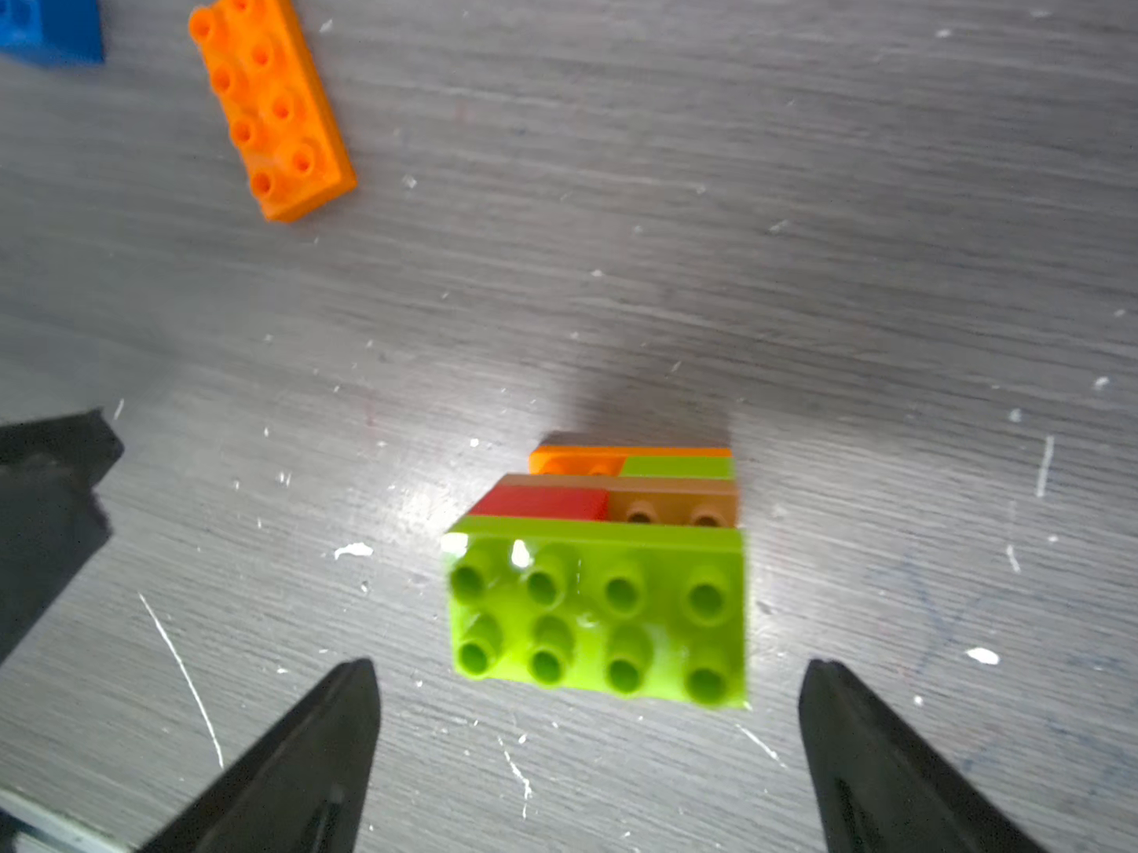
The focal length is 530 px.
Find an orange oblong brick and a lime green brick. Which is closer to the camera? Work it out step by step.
Orange oblong brick: at (246, 33), depth ~ 16.6 cm
Lime green brick: at (582, 605), depth ~ 9.5 cm
Comparison: 9.5 < 16.6
Closer to the camera: lime green brick
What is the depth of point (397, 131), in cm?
17.2
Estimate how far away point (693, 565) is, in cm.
9.0
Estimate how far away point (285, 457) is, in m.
0.20
